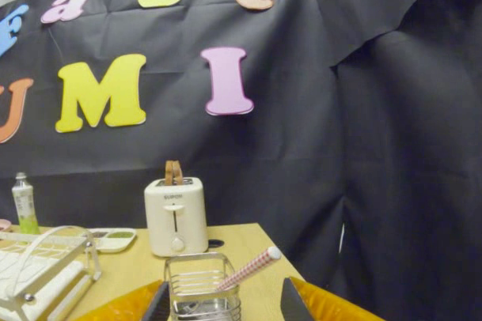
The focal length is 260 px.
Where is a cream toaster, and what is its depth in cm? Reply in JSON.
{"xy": [174, 202], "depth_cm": 47.5}
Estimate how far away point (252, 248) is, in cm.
53.1
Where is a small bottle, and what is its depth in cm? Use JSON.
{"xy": [22, 187], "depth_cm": 51.2}
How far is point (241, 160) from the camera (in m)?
0.834
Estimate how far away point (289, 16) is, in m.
0.799
